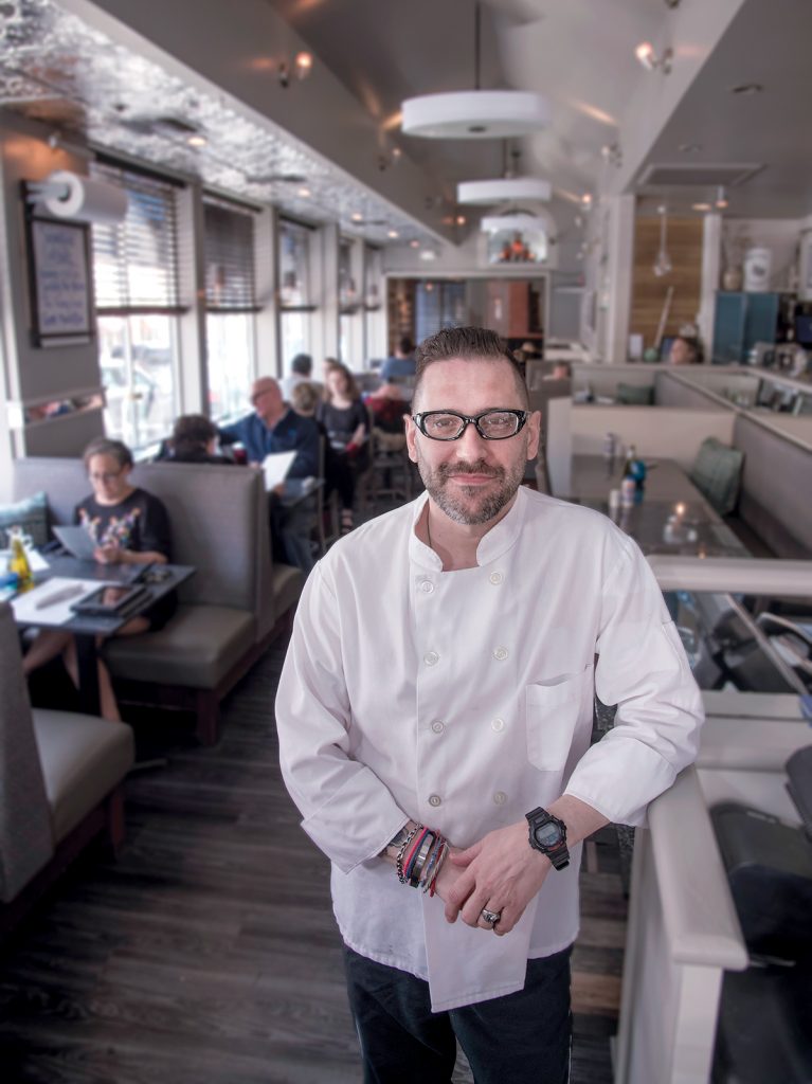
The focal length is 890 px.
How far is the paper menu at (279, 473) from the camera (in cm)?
505.9
